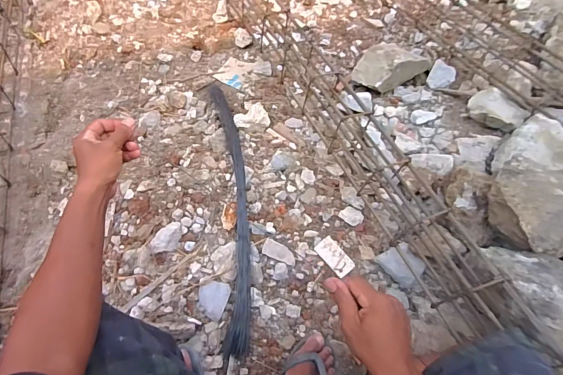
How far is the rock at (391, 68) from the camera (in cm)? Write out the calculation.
Edges: (353, 68), (430, 68)
Real size ≈ 25.9 cm
Apparent size = 430 - 353 = 77 px
Focal length ≈ 360 px
Depth = focal length · real size / apparent size = 360 · 25.9 / 77 = 121.1 cm
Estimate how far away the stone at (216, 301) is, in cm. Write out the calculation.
Edges: (215, 280), (215, 321)
Real size ≈ 9.7 cm
Apparent size = 321 - 280 = 41 px
Depth = focal length · real size / apparent size = 360 · 9.7 / 41 = 85.2 cm
